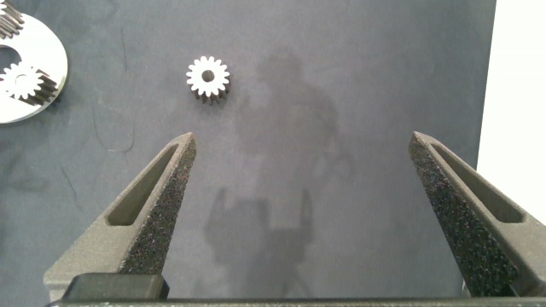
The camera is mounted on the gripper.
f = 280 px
The gear @ (x=209, y=82) has a depth from the camera of fourteen inches.
From the image, the width of the gear @ (x=209, y=82) is estimated at two inches.
